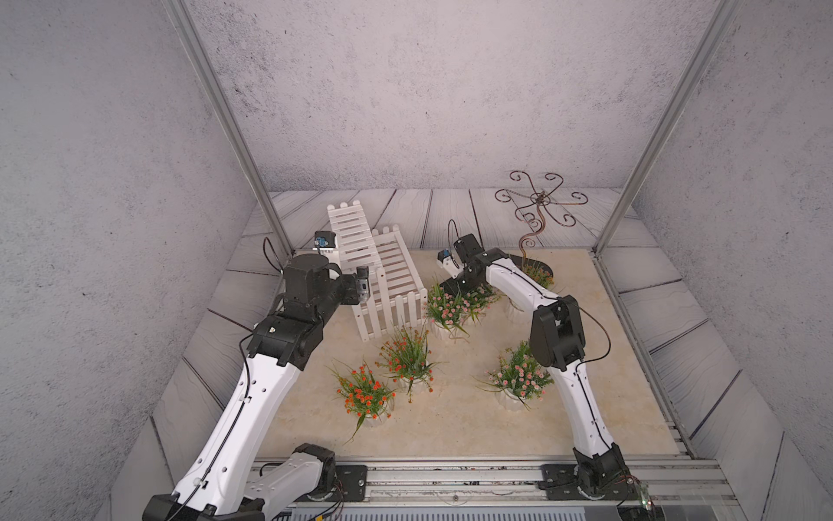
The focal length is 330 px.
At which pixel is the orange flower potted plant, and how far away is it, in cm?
(363, 398), 72.2 cm
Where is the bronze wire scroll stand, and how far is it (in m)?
(539, 200), 0.925 m
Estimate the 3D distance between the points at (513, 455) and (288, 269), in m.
0.687
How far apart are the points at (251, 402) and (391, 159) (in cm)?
78.6
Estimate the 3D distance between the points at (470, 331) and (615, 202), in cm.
66.3
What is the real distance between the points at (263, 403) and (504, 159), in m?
0.898
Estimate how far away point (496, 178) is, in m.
1.051
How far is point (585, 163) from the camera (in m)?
1.006
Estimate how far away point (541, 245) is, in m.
1.266
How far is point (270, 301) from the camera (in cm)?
114.0
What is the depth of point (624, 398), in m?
0.877
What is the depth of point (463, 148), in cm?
97.4
